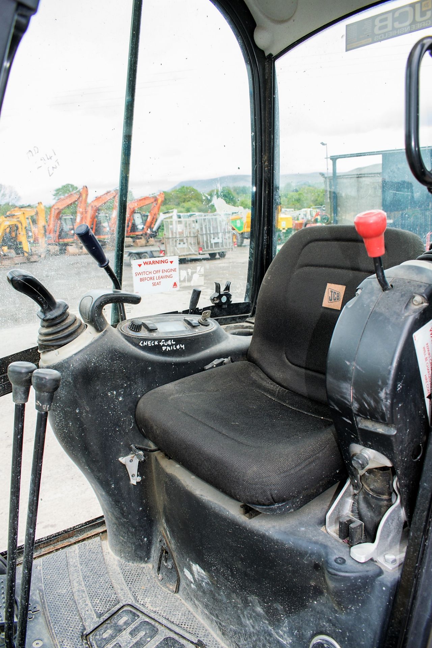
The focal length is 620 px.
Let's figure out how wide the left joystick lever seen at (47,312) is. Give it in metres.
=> 0.07
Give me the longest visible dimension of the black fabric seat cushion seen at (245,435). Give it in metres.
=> 0.44
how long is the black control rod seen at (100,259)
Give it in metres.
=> 0.24
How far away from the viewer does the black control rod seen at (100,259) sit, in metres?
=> 1.48
